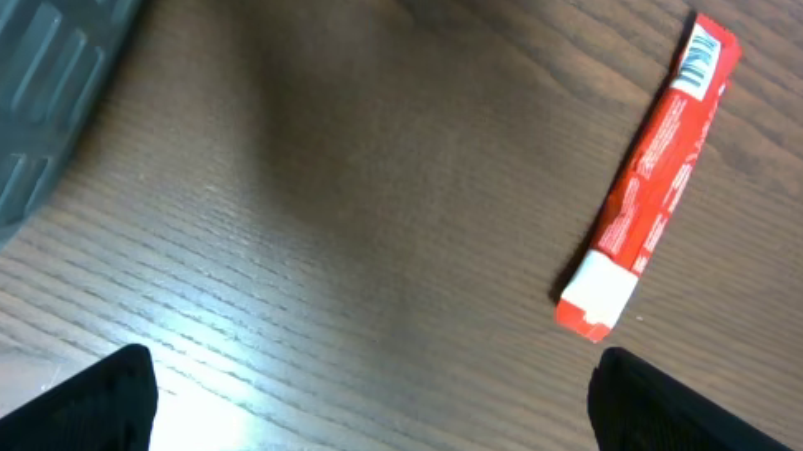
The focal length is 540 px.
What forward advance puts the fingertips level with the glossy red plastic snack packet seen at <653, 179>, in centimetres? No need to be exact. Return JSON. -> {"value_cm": 14}
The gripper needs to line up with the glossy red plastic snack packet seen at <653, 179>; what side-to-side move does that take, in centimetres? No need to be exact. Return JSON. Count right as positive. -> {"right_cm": 13}
